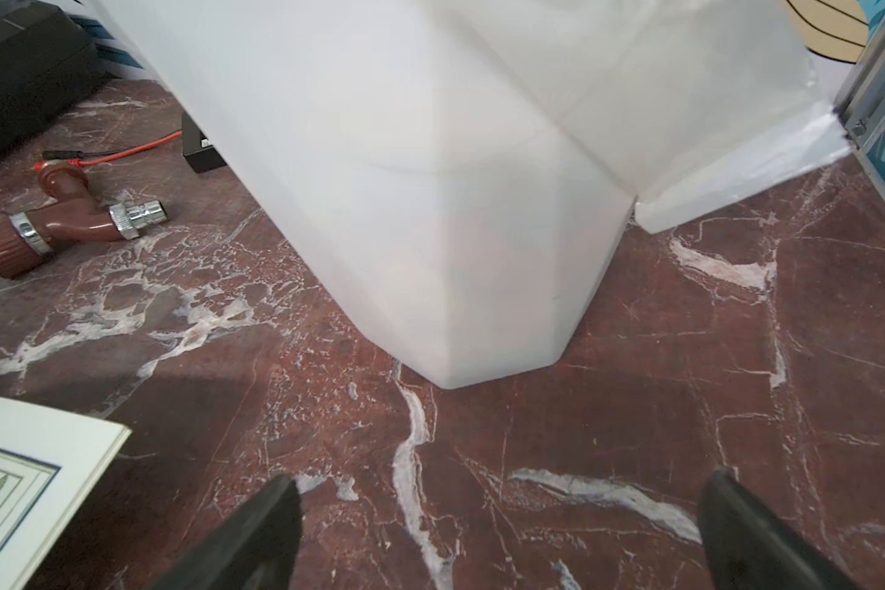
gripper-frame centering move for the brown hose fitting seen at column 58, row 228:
30.6cm left and 2.2cm down.
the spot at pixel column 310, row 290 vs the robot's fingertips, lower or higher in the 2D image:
Higher.
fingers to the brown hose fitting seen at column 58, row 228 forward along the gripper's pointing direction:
19.8cm.
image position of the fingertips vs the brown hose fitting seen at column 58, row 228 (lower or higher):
Lower.
